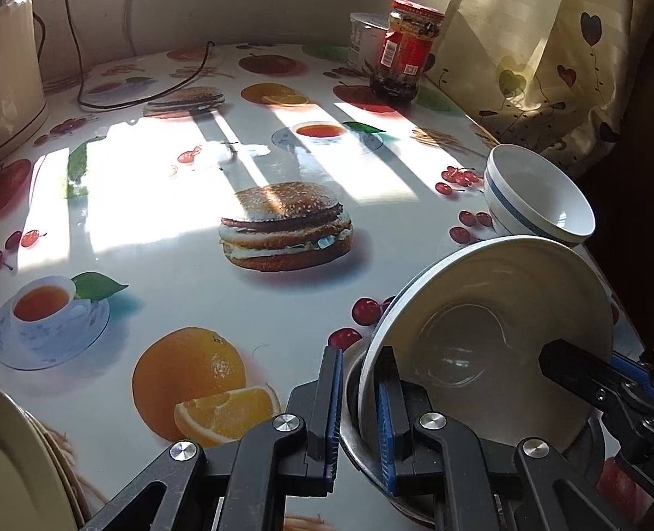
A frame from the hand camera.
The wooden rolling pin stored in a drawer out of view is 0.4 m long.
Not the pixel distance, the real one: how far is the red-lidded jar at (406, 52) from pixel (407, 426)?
40.2cm
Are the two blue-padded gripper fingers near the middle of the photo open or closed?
They are open, with a gap between them.
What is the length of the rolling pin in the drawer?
0.4 m
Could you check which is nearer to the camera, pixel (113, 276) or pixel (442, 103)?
pixel (113, 276)
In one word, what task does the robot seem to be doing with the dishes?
Stacking
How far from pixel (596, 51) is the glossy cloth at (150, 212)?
69.1cm
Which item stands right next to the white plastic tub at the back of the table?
The jar with a red lid
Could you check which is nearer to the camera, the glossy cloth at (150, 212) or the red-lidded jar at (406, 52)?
the glossy cloth
